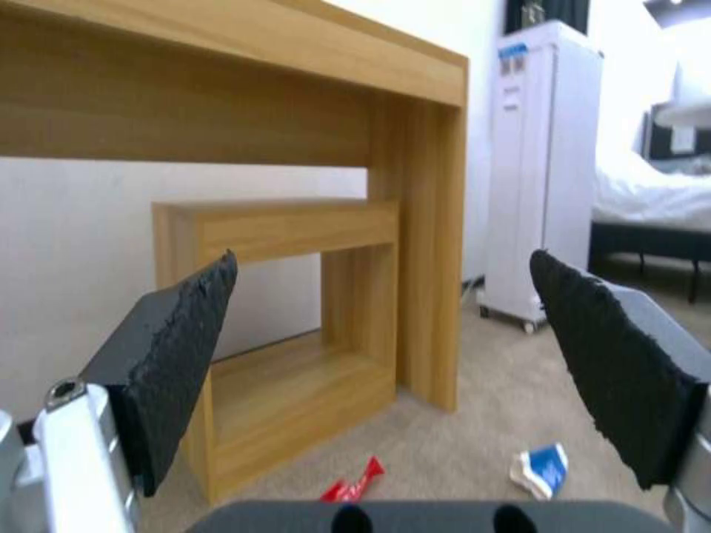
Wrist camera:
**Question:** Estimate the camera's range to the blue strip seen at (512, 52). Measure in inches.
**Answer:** about 63.0 in

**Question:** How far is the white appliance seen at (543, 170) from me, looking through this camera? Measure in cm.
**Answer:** about 153.4 cm

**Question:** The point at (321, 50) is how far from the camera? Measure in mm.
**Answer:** about 659 mm

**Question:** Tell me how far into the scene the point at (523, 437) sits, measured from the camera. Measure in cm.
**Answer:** about 97.8 cm

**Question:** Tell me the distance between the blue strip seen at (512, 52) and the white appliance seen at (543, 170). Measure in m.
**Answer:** about 0.430 m

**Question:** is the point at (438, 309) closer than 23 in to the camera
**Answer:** no

